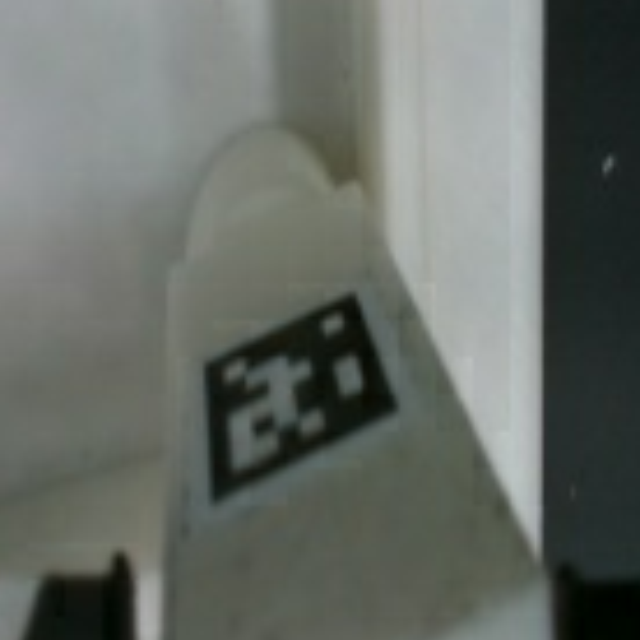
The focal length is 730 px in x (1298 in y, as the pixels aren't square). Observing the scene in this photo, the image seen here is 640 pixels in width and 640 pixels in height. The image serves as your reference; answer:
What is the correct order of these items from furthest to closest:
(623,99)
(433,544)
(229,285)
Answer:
(623,99) > (229,285) > (433,544)

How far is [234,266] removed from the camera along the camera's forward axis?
0.353ft

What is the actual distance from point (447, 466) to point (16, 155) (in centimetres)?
9.5

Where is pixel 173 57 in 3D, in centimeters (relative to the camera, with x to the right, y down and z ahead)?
(-2.7, -2.8, 13.5)

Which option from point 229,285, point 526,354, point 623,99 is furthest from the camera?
point 623,99

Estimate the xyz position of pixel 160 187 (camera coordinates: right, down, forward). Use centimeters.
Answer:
(-3.1, -1.4, 13.9)

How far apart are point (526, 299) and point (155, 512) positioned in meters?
0.070

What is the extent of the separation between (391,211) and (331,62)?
2.9 centimetres

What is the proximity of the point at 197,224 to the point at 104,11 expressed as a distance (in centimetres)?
2.8

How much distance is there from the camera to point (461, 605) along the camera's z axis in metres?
0.062

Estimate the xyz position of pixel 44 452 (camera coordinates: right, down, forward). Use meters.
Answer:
(-0.055, 0.015, 0.145)

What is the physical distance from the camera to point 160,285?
0.469 ft

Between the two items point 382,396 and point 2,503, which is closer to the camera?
point 382,396

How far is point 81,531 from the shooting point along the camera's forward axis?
0.444ft

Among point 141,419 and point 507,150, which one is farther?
point 141,419

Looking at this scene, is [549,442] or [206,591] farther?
[549,442]

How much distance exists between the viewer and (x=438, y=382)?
0.080 m

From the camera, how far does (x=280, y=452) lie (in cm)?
7.9

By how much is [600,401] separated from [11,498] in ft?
0.417

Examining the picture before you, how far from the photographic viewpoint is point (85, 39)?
0.132 meters

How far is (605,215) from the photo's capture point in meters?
0.160

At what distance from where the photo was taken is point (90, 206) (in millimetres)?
138

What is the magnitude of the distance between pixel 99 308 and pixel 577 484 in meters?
0.109
